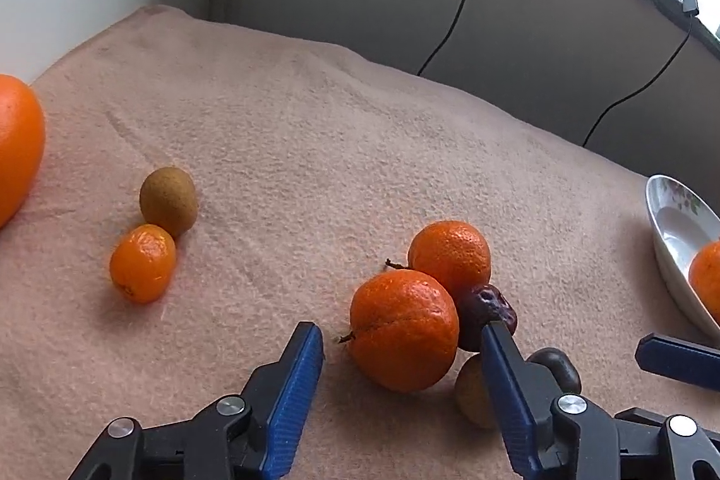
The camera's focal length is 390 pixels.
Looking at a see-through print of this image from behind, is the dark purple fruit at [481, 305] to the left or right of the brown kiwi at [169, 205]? left
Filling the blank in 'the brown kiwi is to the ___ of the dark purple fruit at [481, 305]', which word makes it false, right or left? right
